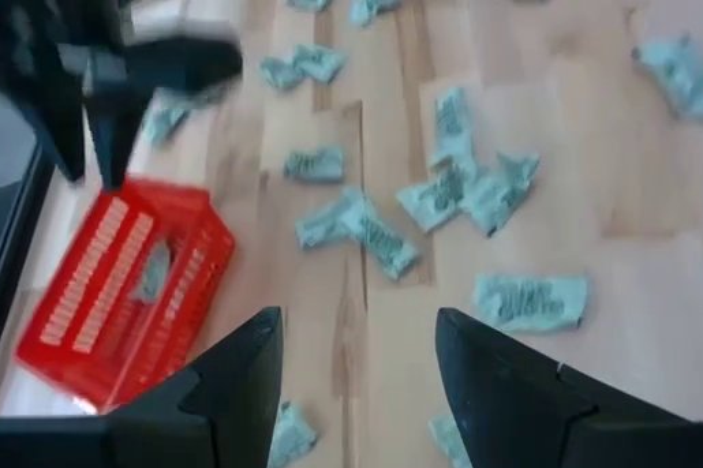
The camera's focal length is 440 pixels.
Lining my fingers up with the pale green sachet at (527, 304) takes a sideways move of ten centimetres to the right.
The red latticed basket at (105, 341) is located thirty centimetres from the end effector's fingertips.
The pale green sachet at (527, 304) is at a depth of twenty-three centimetres.
